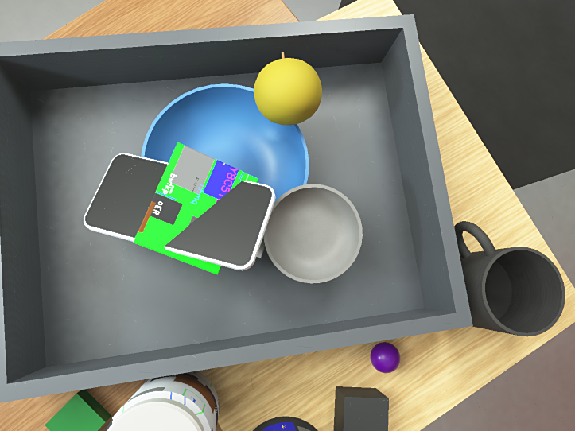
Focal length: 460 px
Checking: how far is the spot at (x=502, y=421) from my camera right now?
1) 2.363 m 2) 1.383 m 3) 0.810 m
2

Please verify whether the lens is less than 0.3 m from the mug at pixel (x=510, y=286).
1) Yes 2) No
2

How far off is the ball at pixel (x=385, y=357) from the cube at pixel (x=361, y=417)?
1) 0.038 m 2) 0.058 m
2

For the log: distance between the spot at (x=502, y=421) and the spot at (x=12, y=405)?
1) 2.964 m 2) 1.390 m
2

Is the block at pixel (x=78, y=420) in excess of 0.22 m from the lens?
1) No 2) Yes
2

If I'm looking through this camera, how far away is the ball at pixel (x=385, y=357)?
1) 0.438 m 2) 1.158 m 3) 1.883 m 4) 0.712 m
1

